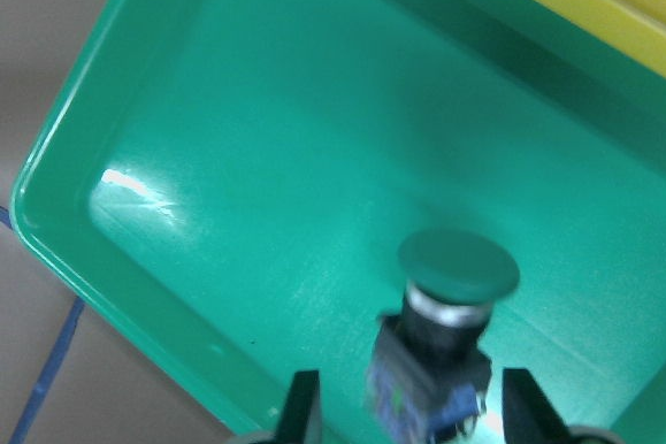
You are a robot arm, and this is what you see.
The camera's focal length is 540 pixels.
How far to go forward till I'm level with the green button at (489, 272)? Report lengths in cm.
about 7.0 cm
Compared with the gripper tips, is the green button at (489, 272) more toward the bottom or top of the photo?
top
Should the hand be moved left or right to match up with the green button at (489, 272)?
right
